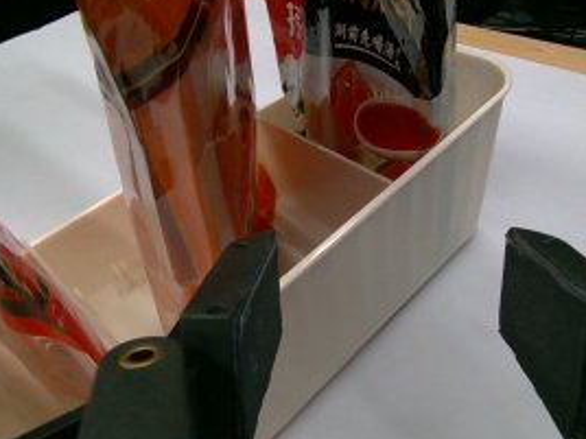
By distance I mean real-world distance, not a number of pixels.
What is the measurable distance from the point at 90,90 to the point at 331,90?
0.328 m

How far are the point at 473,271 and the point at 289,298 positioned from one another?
13.2 cm

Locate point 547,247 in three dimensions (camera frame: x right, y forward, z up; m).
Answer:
(0.048, 0.084, -0.005)

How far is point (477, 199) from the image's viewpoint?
0.222 metres

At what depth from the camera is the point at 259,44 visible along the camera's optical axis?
48.2 cm

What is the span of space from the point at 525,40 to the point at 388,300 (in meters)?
0.348

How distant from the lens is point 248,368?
75 mm

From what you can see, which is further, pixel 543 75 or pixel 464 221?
pixel 543 75

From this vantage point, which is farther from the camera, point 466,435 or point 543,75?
point 543,75

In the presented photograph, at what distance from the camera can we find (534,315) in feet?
0.270

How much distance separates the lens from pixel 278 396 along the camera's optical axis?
0.173 meters

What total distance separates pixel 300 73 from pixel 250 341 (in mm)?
202

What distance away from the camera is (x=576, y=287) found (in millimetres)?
70

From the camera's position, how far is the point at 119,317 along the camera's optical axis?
256mm

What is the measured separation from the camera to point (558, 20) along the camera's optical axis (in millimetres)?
1726

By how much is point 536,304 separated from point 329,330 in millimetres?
101

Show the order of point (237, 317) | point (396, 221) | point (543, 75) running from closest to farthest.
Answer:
1. point (237, 317)
2. point (396, 221)
3. point (543, 75)

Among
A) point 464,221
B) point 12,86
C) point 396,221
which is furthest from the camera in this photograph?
point 12,86

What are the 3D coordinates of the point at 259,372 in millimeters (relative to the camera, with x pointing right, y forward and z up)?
(-6, 82, -26)

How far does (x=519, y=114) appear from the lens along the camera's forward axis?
1.058 ft

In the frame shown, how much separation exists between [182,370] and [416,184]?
121 mm

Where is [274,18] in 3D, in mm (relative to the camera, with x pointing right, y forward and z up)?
(-9, 260, 108)

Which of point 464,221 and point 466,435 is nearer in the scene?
point 466,435
